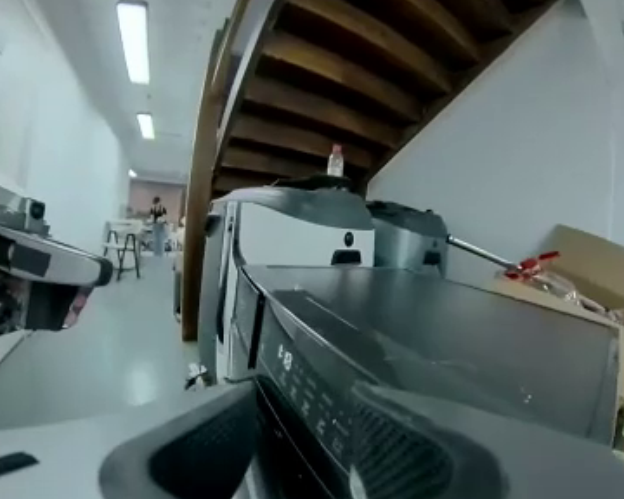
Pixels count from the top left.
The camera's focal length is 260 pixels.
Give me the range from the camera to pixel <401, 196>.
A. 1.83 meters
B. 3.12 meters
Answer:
A
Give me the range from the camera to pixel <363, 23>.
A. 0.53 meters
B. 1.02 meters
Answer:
B
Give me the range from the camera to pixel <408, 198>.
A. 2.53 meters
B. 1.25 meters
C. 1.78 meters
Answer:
C
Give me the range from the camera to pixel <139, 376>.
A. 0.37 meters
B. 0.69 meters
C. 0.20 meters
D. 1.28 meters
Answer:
D
